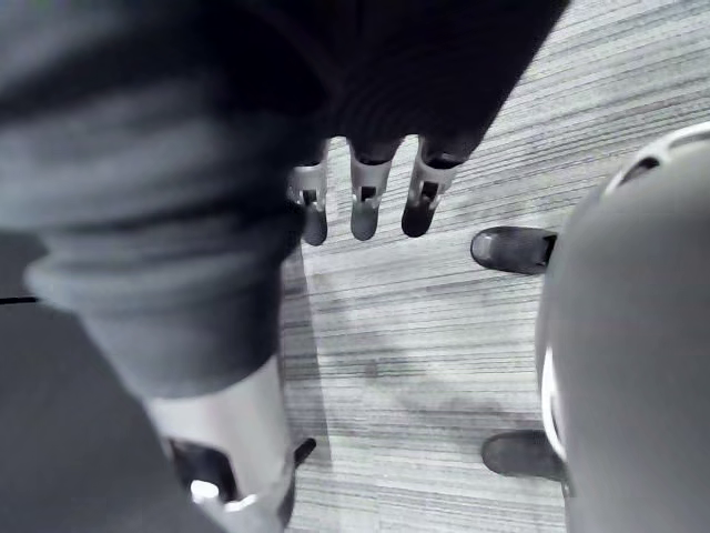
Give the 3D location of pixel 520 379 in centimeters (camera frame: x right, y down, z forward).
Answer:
(27.8, 16.0, 52.9)

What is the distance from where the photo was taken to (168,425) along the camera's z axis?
0.216 feet

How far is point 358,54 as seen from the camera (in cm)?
6.2

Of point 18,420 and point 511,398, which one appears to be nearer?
point 18,420

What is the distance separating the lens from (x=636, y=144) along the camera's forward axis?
0.45 meters

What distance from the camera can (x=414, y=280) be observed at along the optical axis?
60.2cm

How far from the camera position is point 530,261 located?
49.7 cm

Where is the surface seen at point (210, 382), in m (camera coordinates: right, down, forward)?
(-0.026, 0.020, 0.063)

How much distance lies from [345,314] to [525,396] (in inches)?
13.26

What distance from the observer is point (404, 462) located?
24.32 inches

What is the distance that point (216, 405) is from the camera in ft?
0.21

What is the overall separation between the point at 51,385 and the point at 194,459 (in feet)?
1.07

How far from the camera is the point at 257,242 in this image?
5.9 centimetres

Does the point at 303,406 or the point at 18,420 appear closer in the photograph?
the point at 18,420

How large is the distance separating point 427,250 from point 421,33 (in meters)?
0.55

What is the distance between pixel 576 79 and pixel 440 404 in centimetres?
54.8

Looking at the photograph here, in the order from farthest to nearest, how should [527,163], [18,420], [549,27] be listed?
[527,163] → [18,420] → [549,27]

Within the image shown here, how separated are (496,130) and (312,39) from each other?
0.57 metres

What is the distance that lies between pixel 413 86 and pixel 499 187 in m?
0.53

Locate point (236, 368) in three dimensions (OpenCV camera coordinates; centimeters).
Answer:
(-2.1, 1.8, 6.5)

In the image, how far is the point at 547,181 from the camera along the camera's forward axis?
503mm

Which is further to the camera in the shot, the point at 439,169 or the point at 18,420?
the point at 18,420

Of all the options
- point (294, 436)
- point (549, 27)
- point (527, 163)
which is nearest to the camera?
point (549, 27)
